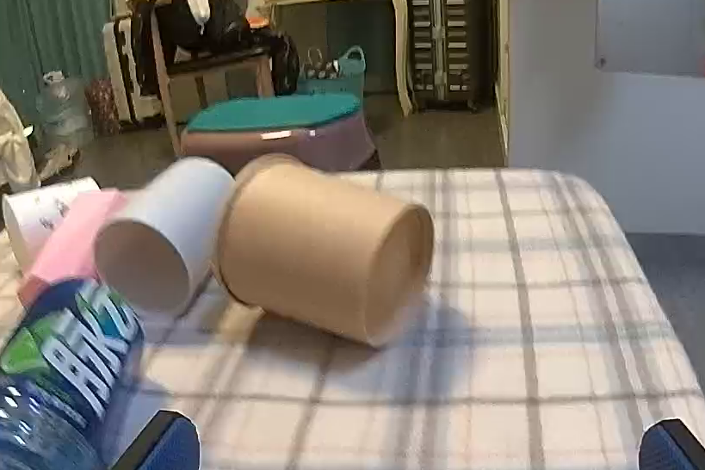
Can you measure the white cup at x=156, y=248 to the large brown paper cup at x=314, y=248? (Unit: centimetres)
Answer: About 10.9 cm.
the large brown paper cup at x=314, y=248, width
(Unit: centimetres)
Answer: About 7.3 cm.
